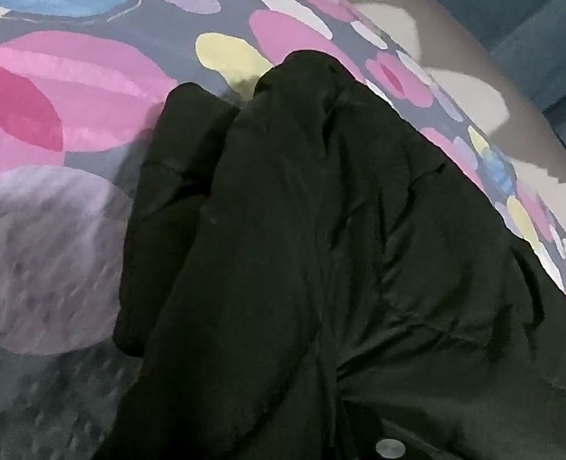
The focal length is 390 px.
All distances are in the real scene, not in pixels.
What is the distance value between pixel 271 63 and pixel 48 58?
199 mm

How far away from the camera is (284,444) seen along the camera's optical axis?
8.2 cm

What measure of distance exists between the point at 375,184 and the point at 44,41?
0.677 ft

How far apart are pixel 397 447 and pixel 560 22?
902 millimetres

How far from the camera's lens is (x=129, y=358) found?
0.12 metres

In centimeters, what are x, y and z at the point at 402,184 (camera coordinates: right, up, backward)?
(6.3, 2.5, -19.9)

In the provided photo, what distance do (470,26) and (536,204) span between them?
1.315 feet

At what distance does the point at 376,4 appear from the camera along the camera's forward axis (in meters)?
0.76

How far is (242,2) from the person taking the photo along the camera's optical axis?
0.39 meters

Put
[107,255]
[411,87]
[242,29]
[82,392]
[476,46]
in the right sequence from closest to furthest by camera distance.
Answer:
[82,392], [107,255], [242,29], [411,87], [476,46]

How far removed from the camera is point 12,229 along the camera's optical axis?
0.375ft

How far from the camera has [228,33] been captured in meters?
0.32

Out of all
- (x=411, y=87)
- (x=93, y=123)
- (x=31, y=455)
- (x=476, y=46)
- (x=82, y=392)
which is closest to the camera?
(x=31, y=455)

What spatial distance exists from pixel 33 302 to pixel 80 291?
0.058ft

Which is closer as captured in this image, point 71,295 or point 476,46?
point 71,295

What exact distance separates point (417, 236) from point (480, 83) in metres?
0.83

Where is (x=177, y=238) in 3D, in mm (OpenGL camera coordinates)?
(-37, -2, -134)

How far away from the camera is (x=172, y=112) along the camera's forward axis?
0.18m

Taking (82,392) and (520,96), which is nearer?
(82,392)

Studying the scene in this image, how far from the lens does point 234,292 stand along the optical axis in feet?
0.34

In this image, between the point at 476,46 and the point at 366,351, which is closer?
the point at 366,351

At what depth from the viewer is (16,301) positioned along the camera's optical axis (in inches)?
4.01

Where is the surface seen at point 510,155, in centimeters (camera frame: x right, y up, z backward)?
(59.0, 21.3, -88.2)
